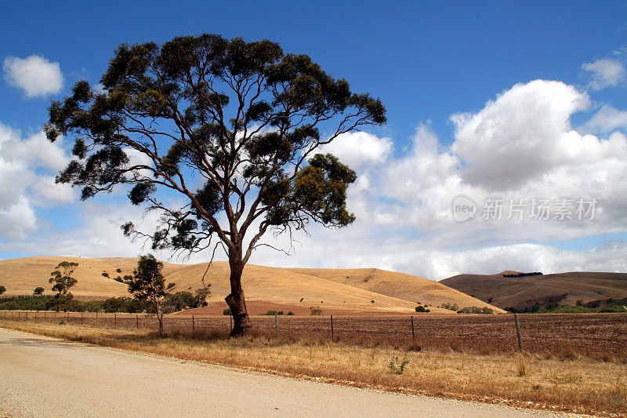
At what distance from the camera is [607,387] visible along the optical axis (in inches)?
376

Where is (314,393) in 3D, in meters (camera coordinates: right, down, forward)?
(0.02, 3.87, 8.66)

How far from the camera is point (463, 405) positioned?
25.4 feet

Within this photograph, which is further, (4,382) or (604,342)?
(604,342)

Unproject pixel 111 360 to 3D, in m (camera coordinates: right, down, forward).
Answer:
(-6.72, 5.04, 13.72)

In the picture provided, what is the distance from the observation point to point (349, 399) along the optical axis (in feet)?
26.8

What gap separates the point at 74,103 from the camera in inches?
856

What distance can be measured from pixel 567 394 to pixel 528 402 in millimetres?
1154

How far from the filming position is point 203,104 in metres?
23.4

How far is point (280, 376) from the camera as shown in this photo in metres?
10.8

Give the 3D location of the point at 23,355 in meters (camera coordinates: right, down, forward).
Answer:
(-10.31, 5.22, 14.66)

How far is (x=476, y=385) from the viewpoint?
31.1ft

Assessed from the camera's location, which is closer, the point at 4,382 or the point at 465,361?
the point at 4,382

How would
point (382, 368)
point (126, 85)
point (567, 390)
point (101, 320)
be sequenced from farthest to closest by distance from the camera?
point (101, 320)
point (126, 85)
point (382, 368)
point (567, 390)

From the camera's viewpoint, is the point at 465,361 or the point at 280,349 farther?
the point at 280,349

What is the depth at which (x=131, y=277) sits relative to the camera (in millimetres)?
32438

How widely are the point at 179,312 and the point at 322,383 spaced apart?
217ft

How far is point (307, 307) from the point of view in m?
70.2

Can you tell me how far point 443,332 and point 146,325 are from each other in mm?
27444

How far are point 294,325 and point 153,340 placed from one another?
15596mm

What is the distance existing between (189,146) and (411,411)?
18.8m

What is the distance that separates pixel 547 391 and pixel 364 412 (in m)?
4.59

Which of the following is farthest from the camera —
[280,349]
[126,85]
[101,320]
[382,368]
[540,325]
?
[101,320]
